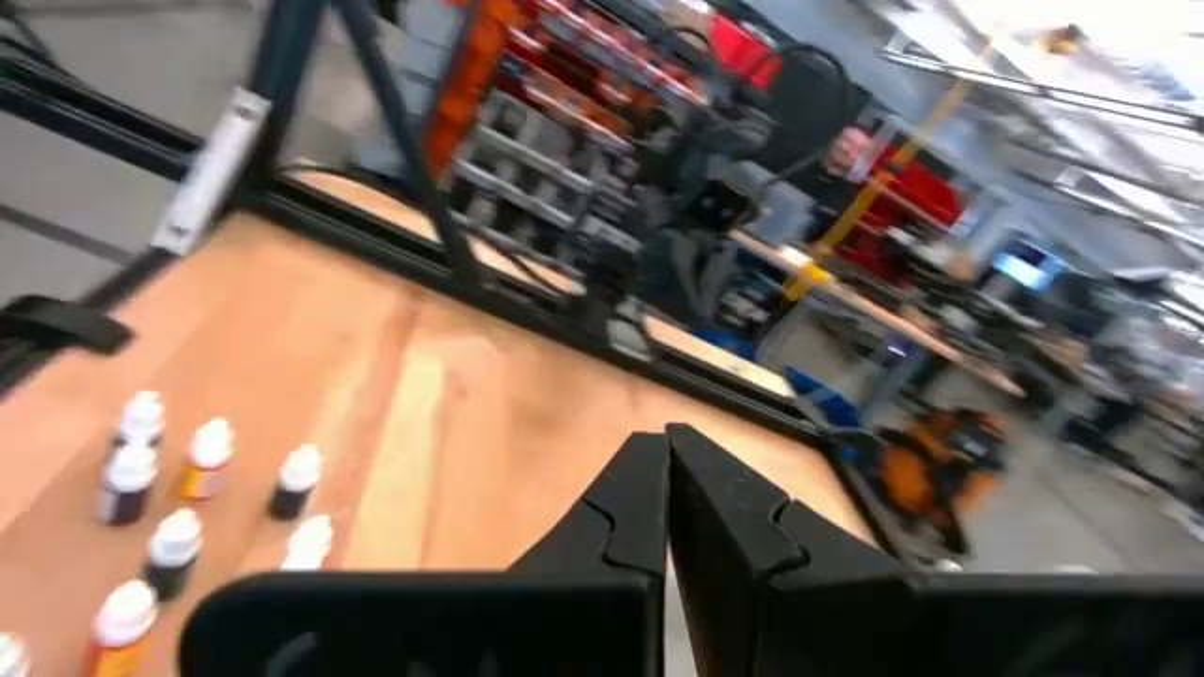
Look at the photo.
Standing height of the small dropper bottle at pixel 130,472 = 4.3 cm.
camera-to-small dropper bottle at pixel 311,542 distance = 28.8 cm.
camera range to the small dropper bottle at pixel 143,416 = 29.6 cm.
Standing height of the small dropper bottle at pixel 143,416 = 4.6 cm.
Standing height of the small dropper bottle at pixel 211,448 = 4.5 cm.
